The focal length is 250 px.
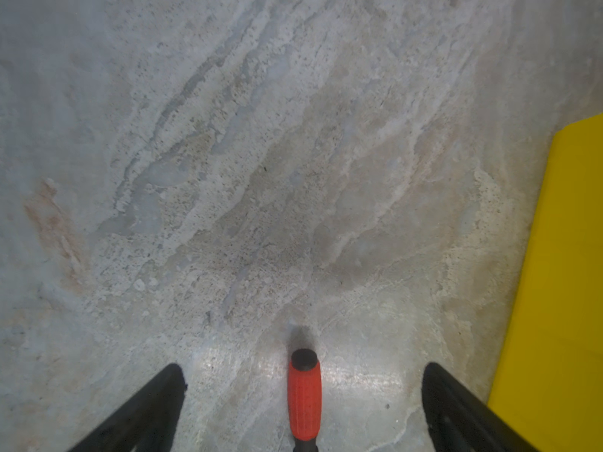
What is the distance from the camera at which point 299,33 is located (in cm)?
13.7

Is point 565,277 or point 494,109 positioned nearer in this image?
point 565,277

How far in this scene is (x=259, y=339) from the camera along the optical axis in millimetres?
145

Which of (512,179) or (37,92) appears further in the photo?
(512,179)

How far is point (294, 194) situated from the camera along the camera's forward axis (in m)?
0.142

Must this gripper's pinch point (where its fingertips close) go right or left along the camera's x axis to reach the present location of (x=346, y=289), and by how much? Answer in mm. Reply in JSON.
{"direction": "right", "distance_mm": 26}

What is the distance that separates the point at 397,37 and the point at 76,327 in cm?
22.9

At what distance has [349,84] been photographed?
14.0cm

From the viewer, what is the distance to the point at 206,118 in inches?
5.36

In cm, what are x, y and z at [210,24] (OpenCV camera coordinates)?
(-4.7, -9.8, 13.4)

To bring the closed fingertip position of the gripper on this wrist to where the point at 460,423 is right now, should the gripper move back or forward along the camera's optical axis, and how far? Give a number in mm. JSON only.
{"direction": "back", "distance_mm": 23}

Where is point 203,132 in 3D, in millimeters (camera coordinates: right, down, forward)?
(-52, -46, 136)

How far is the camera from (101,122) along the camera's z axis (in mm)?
133

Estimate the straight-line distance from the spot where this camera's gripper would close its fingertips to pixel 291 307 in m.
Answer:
0.053

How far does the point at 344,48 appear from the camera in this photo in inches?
5.47

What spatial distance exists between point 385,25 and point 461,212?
0.353ft

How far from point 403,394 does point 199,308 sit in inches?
5.23

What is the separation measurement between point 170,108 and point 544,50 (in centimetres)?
21.3

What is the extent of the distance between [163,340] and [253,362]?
5.1cm

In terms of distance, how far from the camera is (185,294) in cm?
14.1

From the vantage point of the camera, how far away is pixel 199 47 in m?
0.134

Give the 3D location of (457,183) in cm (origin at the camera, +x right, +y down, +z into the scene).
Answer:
(9.2, -2.3, 14.8)

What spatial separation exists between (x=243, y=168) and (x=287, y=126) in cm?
3.2

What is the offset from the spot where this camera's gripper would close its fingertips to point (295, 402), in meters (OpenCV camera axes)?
(-0.004, 0.034, 0.039)
